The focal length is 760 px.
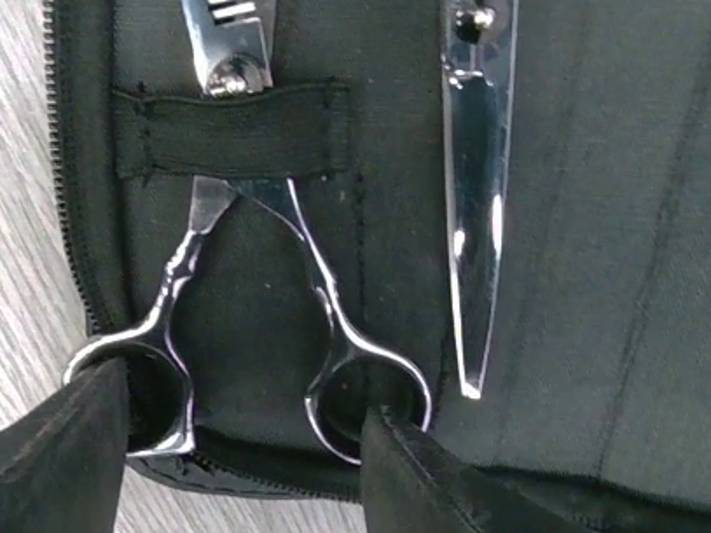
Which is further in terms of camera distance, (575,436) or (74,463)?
(575,436)

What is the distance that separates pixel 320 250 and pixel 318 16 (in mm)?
40

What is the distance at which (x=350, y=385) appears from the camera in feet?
0.49

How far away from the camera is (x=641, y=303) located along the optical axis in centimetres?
15.4

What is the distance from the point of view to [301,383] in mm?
151

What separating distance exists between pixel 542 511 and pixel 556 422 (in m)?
0.07

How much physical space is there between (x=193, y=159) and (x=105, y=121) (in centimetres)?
1.6

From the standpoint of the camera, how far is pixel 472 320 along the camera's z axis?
0.494ft

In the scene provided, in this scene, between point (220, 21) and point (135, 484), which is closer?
point (220, 21)

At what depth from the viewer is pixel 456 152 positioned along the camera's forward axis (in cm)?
13.7

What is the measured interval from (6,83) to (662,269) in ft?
0.41

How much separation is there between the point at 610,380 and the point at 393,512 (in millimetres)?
73

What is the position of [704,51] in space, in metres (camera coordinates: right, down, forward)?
(0.056, -0.035, 0.135)

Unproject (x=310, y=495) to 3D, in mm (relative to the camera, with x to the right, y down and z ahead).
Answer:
(-10, 50, 163)

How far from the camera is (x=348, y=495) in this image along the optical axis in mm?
161

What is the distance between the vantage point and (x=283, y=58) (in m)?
0.13

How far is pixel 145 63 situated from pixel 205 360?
0.06m

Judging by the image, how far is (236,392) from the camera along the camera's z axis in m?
0.15

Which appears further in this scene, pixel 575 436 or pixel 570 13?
pixel 575 436

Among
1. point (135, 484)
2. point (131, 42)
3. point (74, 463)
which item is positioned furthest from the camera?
point (135, 484)

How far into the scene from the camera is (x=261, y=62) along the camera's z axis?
12.8 cm

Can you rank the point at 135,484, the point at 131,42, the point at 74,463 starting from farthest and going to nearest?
the point at 135,484 → the point at 131,42 → the point at 74,463

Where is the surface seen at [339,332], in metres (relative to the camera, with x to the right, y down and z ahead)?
(-0.003, 0.013, 0.145)
